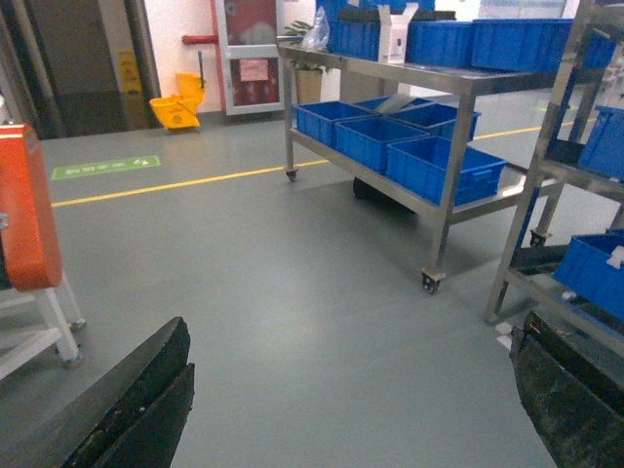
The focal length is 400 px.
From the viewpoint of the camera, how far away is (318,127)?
234.1 cm

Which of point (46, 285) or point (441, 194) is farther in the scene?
point (441, 194)

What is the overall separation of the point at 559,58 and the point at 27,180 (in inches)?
68.93

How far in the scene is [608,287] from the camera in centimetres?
122.4

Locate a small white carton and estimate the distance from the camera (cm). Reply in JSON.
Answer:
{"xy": [395, 30], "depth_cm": 173.6}

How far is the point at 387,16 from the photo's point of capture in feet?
5.637

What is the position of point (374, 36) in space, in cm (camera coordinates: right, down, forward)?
(25.5, -98.4, 187.0)

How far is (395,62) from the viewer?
5.925 feet

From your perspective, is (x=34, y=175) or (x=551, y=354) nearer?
(x=551, y=354)

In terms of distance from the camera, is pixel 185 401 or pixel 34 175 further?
pixel 34 175

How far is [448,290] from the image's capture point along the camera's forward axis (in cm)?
174.7

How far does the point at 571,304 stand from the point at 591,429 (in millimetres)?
1426

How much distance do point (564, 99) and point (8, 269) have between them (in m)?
1.551

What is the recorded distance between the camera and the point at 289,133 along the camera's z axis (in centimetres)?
262.0

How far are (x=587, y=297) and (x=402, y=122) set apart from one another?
1.337 meters

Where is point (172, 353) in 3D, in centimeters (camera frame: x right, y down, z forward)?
(-3.4, 2.5, 8.9)

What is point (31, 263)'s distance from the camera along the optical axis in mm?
997

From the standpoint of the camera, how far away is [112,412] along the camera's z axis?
7.1 centimetres
